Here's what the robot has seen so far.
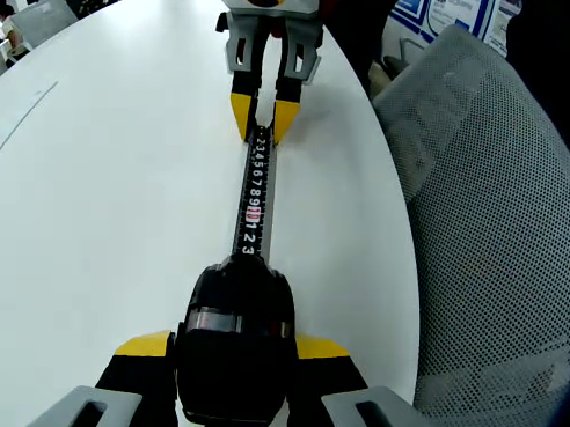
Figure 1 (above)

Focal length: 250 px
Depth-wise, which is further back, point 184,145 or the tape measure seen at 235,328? Probably point 184,145.
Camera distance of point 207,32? It's 41.2 centimeters away.
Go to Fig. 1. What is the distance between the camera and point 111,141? Point 111,141 sits about 21.7 centimeters away.
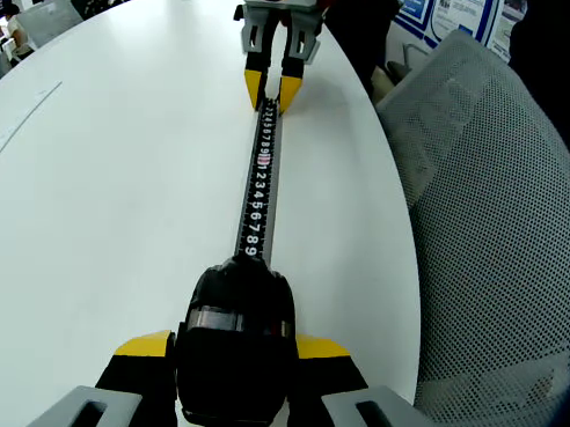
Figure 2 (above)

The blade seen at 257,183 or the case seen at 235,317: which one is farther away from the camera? The blade is deeper.
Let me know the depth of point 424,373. I'd say 16.3 centimeters.
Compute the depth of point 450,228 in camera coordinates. Around 20.8 centimeters.
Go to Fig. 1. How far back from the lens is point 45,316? Point 45,316 sits about 11.5 centimeters away.
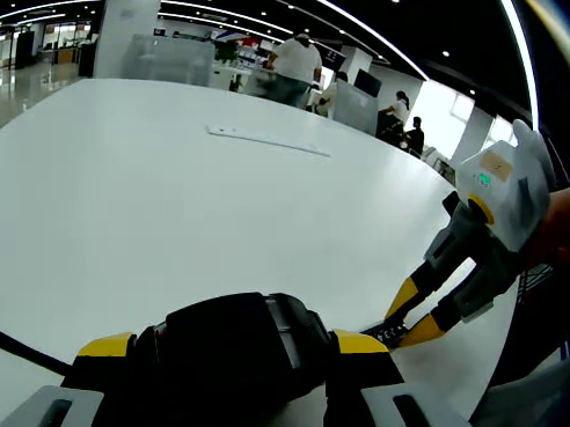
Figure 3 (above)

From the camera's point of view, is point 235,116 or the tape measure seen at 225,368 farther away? Point 235,116, I'd say.
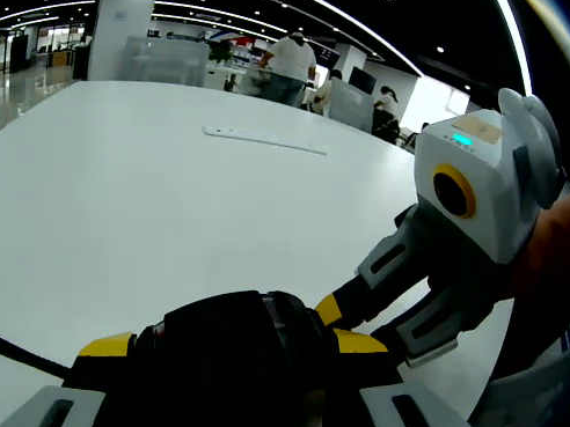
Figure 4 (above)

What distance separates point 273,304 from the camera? Its depth is about 8.6 centimeters.
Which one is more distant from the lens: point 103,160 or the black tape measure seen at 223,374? That's point 103,160.
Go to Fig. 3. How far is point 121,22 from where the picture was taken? 266.7 centimeters.
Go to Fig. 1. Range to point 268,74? About 32.3 centimeters.
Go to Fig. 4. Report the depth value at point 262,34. It's roughly 522.9 centimeters from the lens.
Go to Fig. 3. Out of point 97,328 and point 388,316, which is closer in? I'd say point 97,328.
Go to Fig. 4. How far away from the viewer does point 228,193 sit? It's about 28.7 centimeters away.
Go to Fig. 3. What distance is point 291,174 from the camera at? About 39.6 centimeters.
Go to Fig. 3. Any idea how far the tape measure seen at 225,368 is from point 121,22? About 520.8 centimeters.
